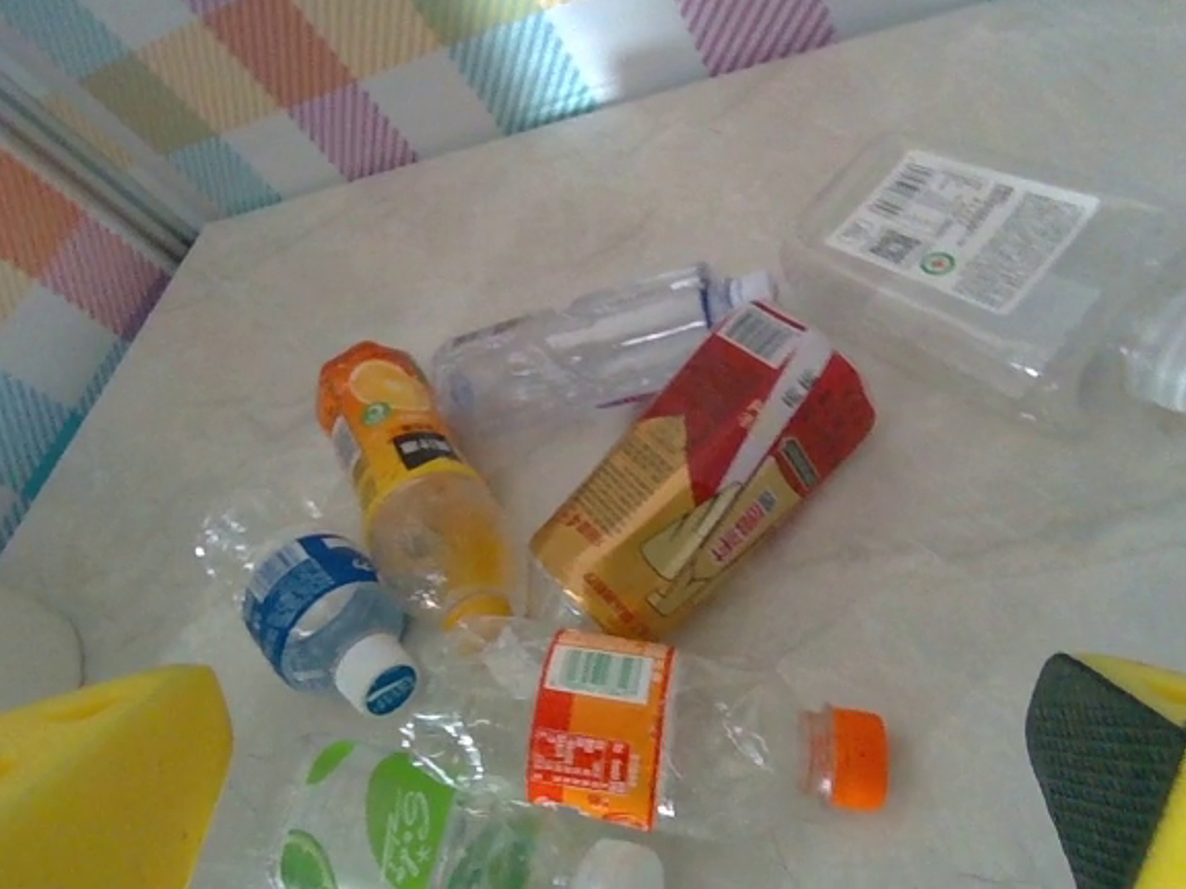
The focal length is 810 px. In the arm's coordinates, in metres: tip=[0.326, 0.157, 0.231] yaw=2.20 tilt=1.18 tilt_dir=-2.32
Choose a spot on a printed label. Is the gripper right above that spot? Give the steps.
Printed label: at (966, 229)
Spot straight below the gripper: below the image
Gap right in the image: about 0.073 m
Gap up in the image: about 0.219 m
Image right, in the arm's axes = (cos(yaw), sin(yaw)) = (cos(2.20), sin(2.20)) = (-0.589, 0.808)
Image up, in the arm's axes = (-sin(yaw), cos(yaw)) = (-0.808, -0.589)
Move = gap right * image right + gap up * image up = 0.073 * (-0.589, 0.808) + 0.219 * (-0.808, -0.589) = (-0.220, -0.070) m
Goal = tip + move = (0.326, 0.157) + (-0.220, -0.070) = (0.106, 0.087) m
Distance to move = sqrt((-0.220)^2 + (-0.070)^2) = 0.231 m
Lined up (within 0.02 m)? 0.231 >= 0.02, so no
